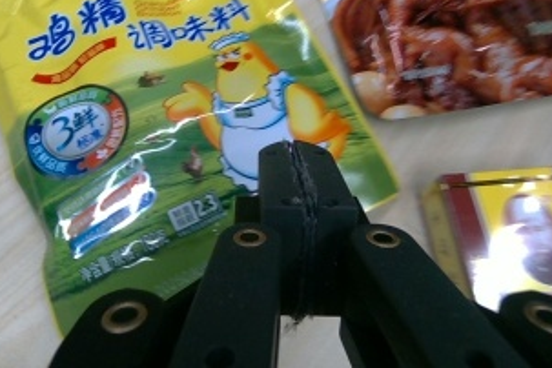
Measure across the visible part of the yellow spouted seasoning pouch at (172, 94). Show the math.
Actual size ≈ 14.5 cm
Endpoints: (10, 147), (322, 47)
Size in pixels = √((322 - 10)² + (147 - 47)²) = 328 px
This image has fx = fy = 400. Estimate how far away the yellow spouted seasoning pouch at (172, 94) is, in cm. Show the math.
Distance = focal length · actual size / size in pixels = 400 · 14.5 / 328 = 17.7 cm
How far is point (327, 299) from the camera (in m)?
0.079
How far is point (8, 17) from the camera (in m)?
0.185
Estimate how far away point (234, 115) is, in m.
0.161
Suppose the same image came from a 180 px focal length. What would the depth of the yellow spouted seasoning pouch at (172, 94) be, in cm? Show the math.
Distance = focal length · actual size / size in pixels = 180 · 14.5 / 328 = 8.0 cm
